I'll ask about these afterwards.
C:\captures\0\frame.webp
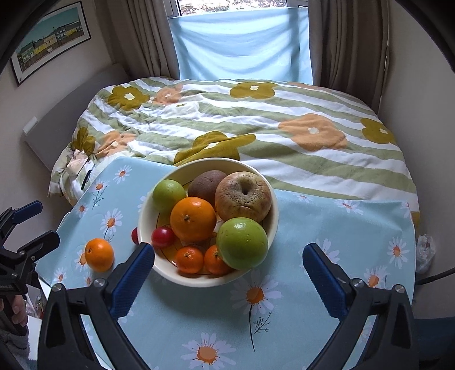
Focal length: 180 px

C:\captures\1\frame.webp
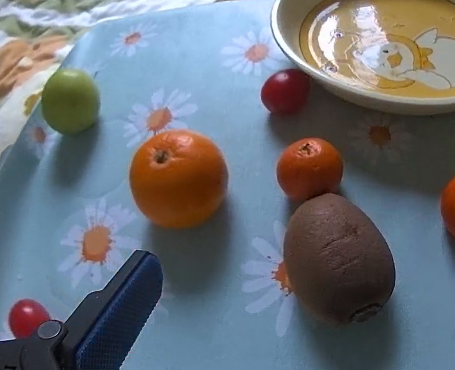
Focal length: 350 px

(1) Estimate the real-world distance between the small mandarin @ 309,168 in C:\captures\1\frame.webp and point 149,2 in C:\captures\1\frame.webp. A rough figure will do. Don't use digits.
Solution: Seventy-four centimetres.
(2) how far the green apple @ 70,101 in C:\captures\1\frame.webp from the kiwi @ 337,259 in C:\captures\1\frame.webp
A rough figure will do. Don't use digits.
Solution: Twenty-two centimetres.
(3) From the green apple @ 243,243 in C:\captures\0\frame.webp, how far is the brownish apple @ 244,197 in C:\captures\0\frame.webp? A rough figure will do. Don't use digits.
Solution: Six centimetres.
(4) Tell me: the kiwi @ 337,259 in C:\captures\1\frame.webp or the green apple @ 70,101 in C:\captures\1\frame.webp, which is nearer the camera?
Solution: The kiwi.
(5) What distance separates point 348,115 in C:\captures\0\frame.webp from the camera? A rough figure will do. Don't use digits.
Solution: Seventy centimetres.
